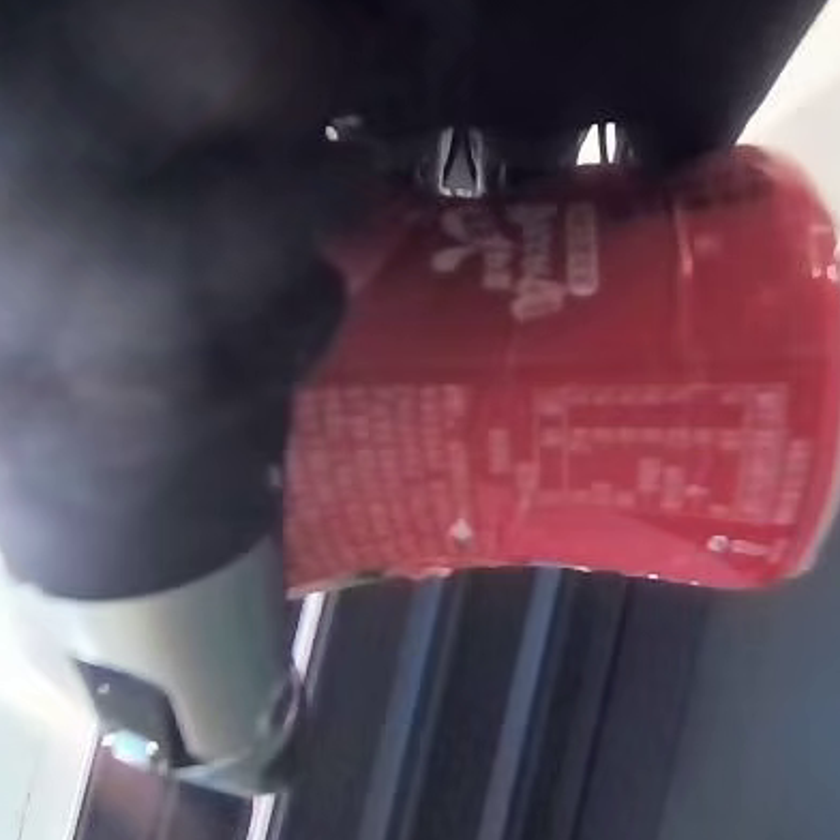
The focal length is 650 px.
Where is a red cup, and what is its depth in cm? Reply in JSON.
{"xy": [592, 376], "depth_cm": 7.4}
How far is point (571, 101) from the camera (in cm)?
7.1
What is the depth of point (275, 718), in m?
0.083
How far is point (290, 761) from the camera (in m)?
0.087
